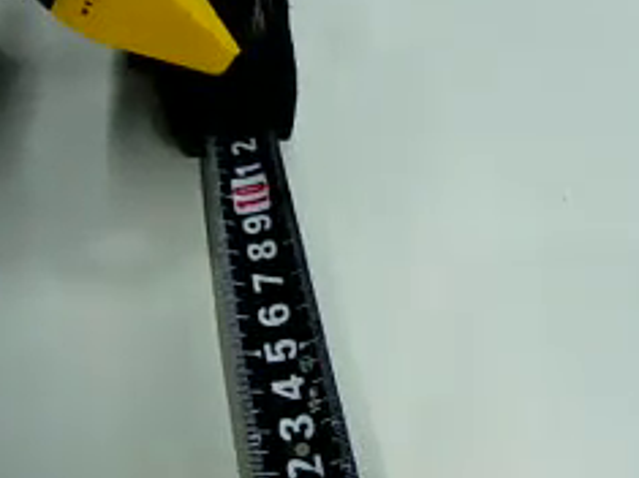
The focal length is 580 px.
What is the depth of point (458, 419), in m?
0.14
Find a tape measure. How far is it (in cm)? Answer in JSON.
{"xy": [300, 473], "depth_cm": 11.8}
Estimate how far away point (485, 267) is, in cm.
15.7
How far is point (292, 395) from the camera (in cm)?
12.9
